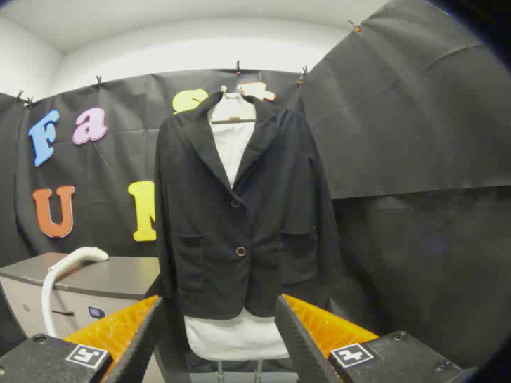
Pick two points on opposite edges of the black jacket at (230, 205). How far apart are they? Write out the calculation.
Physical size ~ 45.0 cm
Edge pixels: (155, 214), (329, 195)
Apparent size = sqrt((329 - 155)**2 + (214 - 195)**2) = 175 px
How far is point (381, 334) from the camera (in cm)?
56.2
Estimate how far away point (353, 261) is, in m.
0.77
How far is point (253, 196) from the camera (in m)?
0.52
